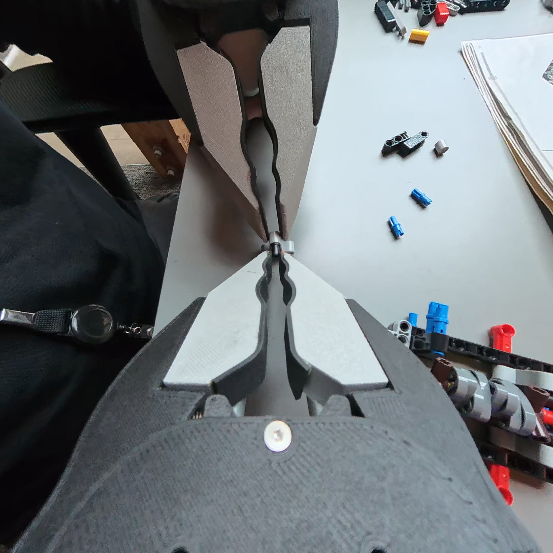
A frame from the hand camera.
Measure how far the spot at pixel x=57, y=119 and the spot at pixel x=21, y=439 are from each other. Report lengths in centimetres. 30 cm.
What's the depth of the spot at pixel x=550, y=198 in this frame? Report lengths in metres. 0.16 m.
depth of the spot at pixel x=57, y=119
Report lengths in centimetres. 25 cm.
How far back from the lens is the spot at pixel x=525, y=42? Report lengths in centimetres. 21 cm.
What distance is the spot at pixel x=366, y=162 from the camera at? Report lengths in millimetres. 189 mm.
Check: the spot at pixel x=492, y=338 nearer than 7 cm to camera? No.
